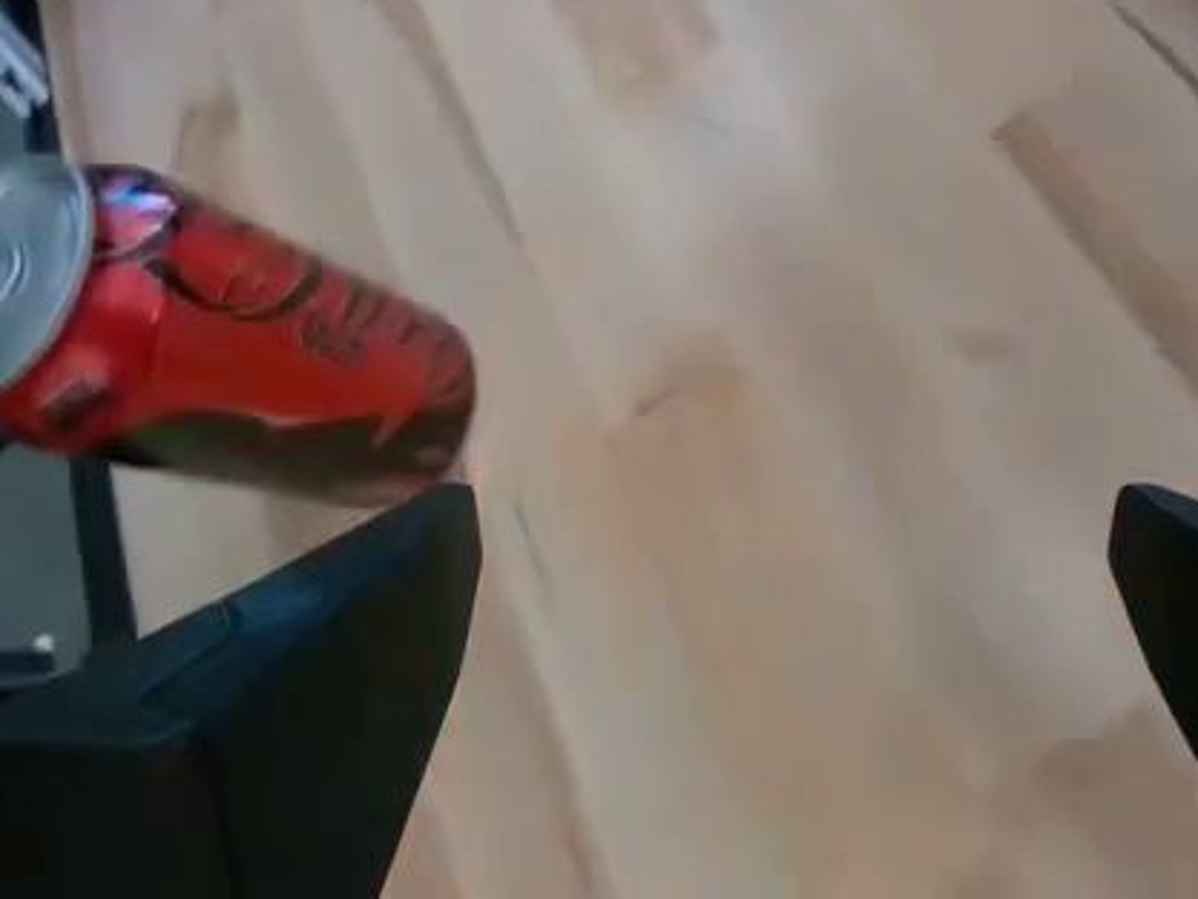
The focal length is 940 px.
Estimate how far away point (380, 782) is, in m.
0.08
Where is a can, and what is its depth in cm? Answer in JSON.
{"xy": [150, 340], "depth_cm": 18.8}
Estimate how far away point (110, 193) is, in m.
0.19
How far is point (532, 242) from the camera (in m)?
0.29
